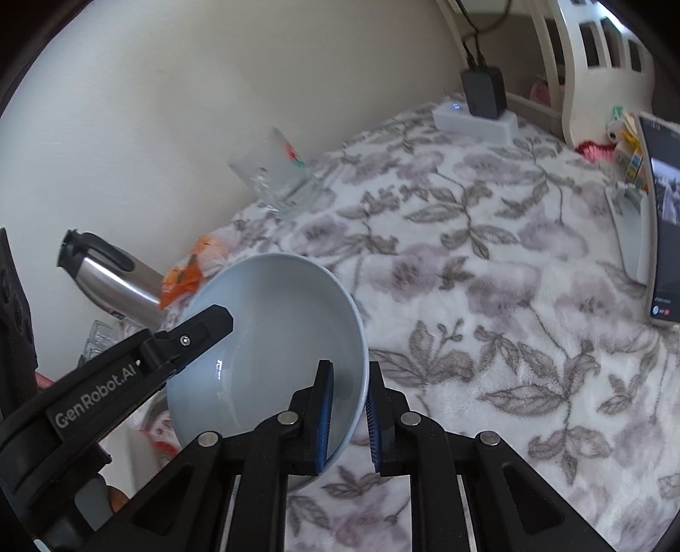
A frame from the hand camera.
Q: Work out which of the spot at (283,337) and the spot at (395,345) is closer to the camera. Tell me briefly.
A: Looks like the spot at (283,337).
Q: Work out how far the spot at (400,418) is from the camera's viewpoint. (Unit: mm) Tell me briefly.
A: About 78 millimetres from the camera.
Q: depth check: the spot at (284,296) beyond the spot at (326,477)? (Y/N)
A: N.
Q: between the pale blue-grey bowl @ (280,314) and the spot at (262,214) which is further from camera
Tell me briefly.
A: It would be the spot at (262,214).
Q: Give me the range from the camera to the spot at (456,407). (Unit: mm) Tell me briefly.
A: The depth is 154 millimetres.
